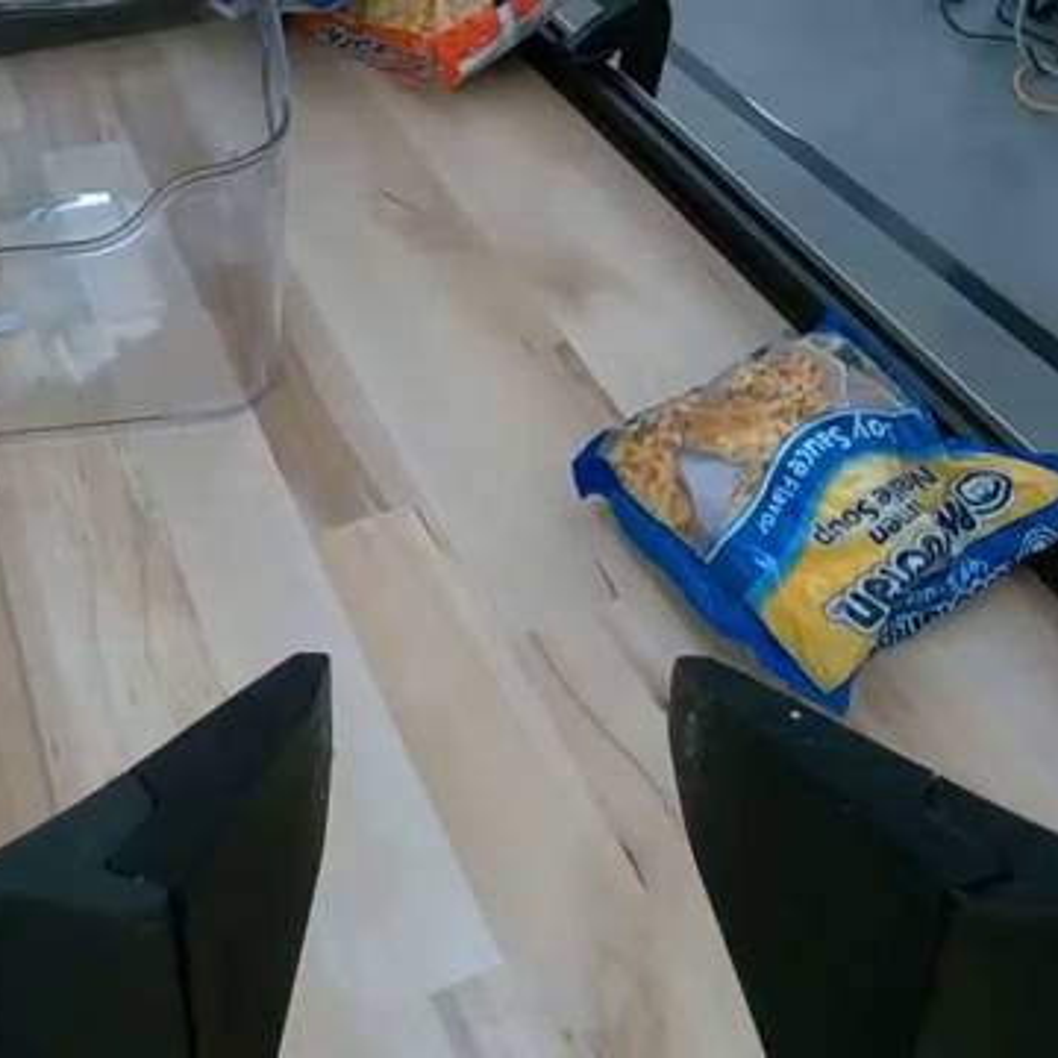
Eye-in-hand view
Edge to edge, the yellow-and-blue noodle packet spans 10.8 centimeters.
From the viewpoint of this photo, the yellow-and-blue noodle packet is 30.4 centimeters away.
